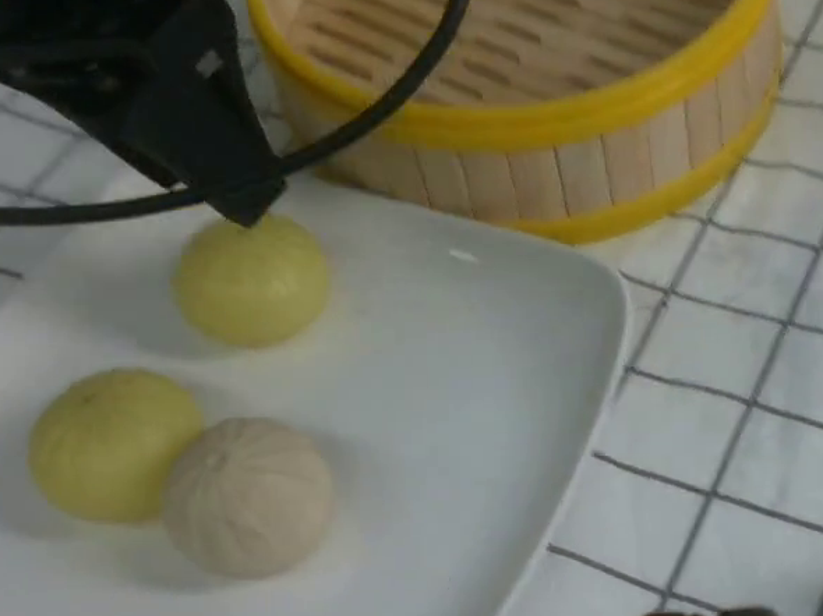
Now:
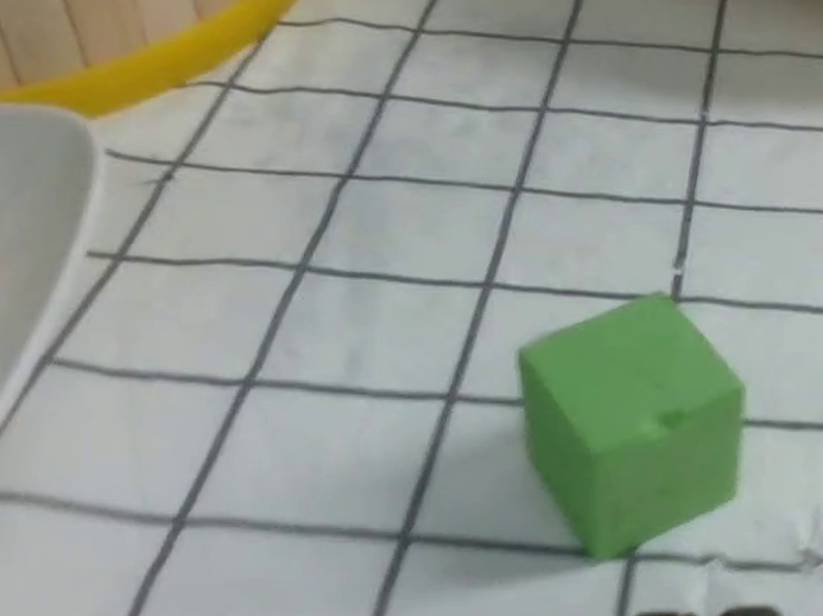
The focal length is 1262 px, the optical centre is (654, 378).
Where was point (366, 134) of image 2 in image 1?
[803, 284]
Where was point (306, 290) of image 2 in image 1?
[753, 422]
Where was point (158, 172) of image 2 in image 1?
[656, 297]
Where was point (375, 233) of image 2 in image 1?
[804, 379]
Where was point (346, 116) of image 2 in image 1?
[790, 264]
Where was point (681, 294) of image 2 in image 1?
out of view
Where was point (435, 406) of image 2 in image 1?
out of view
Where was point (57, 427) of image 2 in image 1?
[582, 507]
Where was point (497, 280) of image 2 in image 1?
out of view
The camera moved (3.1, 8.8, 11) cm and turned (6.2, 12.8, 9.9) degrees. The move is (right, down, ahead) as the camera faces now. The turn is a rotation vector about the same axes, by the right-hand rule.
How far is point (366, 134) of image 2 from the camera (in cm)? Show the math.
Match in image 1: (803, 284)
Lens distortion: small
Corrected for the turn = (803, 284) rotated by (-6.2, -12.8, -9.9) degrees = (514, 421)
Parallax in y = 421 − 134 = 287 px
Pixels from centre = 421 − 378 = 43 px
Depth = (focal length × move down − pixels from centre × move ahead) ÷ parallax = (1262 × 8.8 − 43 × 11) ÷ 287 = (11105.6 − 473) ÷ 287 = 10632.6 ÷ 287 = 37.0 cm
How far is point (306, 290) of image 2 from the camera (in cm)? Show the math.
Match in image 1: (753, 422)
Lens distortion: small
Corrected for the turn = (753, 422) rotated by (-6.2, -12.8, -9.9) degrees = (489, 567)
Parallax in y = 567 − 290 = 277 px
Pixels from centre = 567 − 378 = 189 px
Depth = (focal length × move down − pixels from centre × move ahead) ÷ parallax = (1262 × 8.8 − 189 × 11) ÷ 277 = (11105.6 − 2079) ÷ 277 = 9026.6 ÷ 277 = 32.6 cm
